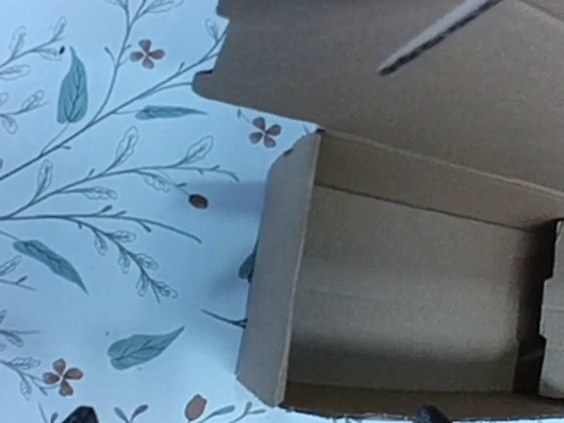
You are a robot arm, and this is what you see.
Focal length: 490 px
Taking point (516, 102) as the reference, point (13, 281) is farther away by 57 millimeters.
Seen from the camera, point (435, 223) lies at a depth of 229 millimeters.
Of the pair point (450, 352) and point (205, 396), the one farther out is point (450, 352).
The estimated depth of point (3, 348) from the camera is 170 millimeters.
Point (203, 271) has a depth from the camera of 197 millimeters.
